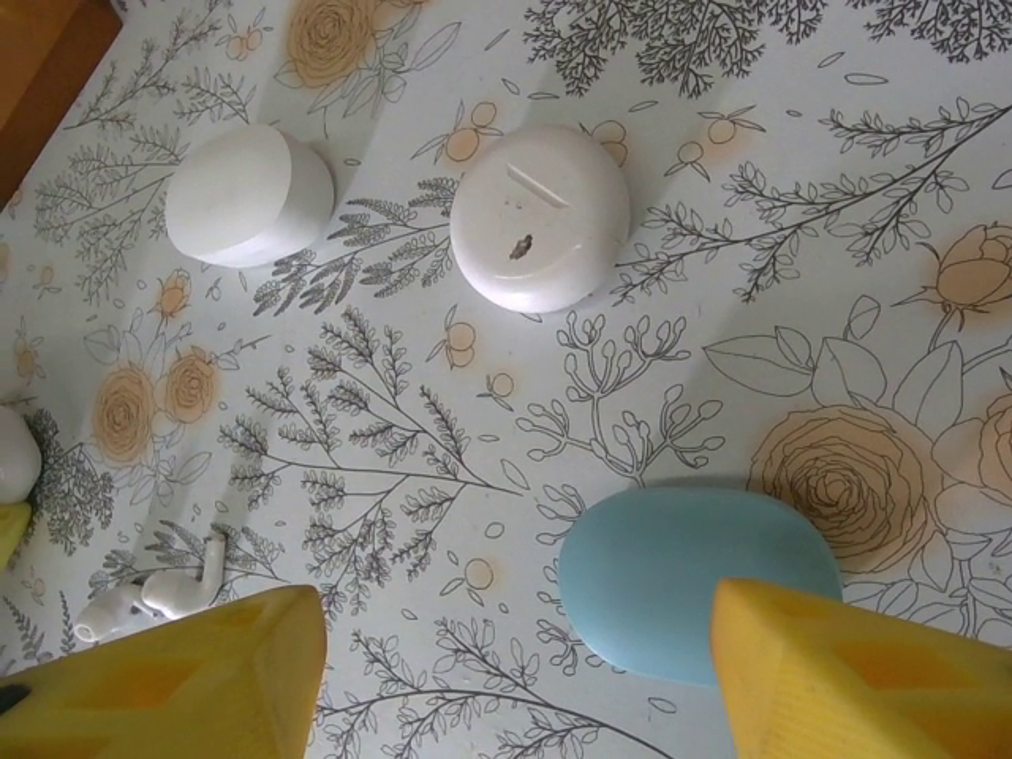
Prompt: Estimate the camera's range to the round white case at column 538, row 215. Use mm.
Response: Its depth is about 155 millimeters.

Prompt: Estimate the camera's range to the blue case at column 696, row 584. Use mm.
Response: Its depth is about 128 millimeters.

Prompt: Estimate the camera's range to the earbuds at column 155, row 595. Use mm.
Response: Its depth is about 208 millimeters.

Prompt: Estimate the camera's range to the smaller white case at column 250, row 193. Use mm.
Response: Its depth is about 193 millimeters.

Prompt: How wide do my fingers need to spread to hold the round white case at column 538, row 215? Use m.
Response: My estimate is 0.047 meters.

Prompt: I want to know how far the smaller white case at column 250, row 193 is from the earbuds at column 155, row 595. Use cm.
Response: The distance is about 13.8 centimeters.

